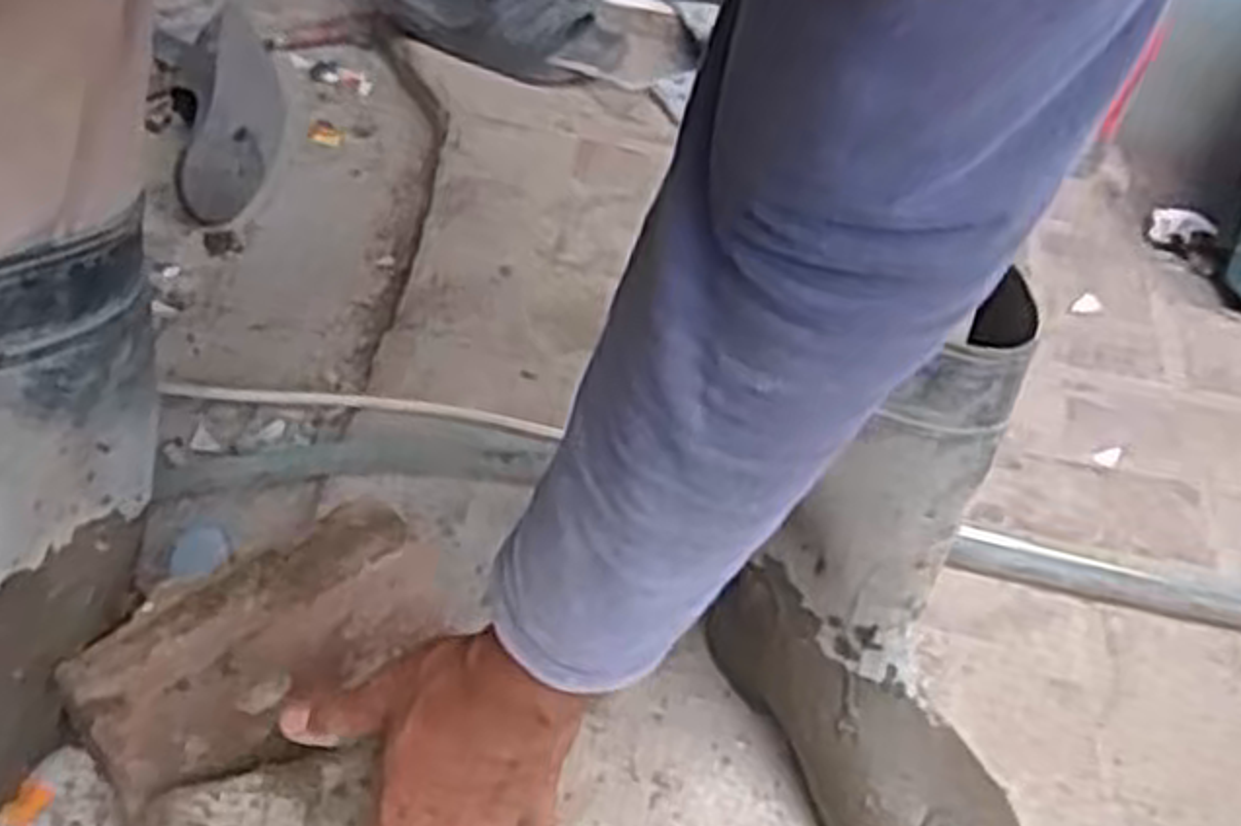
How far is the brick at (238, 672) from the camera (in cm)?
76.1
